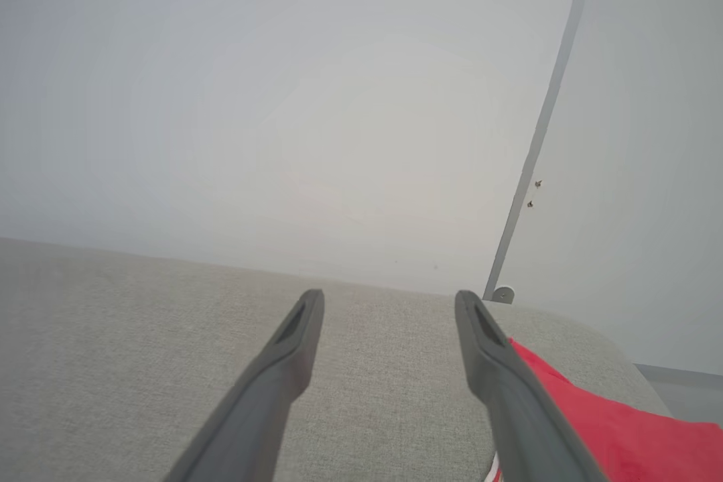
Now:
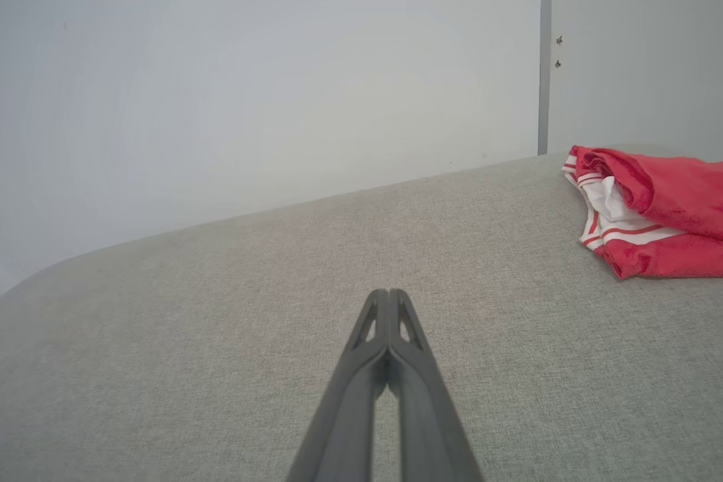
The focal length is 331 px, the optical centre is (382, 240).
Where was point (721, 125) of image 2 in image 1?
[659, 304]
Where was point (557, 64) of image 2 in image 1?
[529, 204]
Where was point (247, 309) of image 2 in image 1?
[45, 464]
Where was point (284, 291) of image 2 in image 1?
[103, 451]
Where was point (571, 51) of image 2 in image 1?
[545, 195]
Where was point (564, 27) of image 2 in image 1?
[545, 172]
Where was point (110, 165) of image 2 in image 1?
[21, 140]
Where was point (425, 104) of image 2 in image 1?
[388, 200]
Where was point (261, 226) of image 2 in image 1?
[142, 303]
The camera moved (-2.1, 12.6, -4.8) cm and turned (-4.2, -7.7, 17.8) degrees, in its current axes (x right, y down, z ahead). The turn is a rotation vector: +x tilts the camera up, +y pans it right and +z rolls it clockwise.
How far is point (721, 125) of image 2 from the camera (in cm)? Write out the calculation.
Match in image 1: (659, 304)
Lens distortion: too large to triangulate
Depth ≈ 64.0 cm
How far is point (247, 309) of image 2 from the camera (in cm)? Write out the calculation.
Match in image 1: (45, 464)
Lens distortion: too large to triangulate
Depth ≈ 28.5 cm
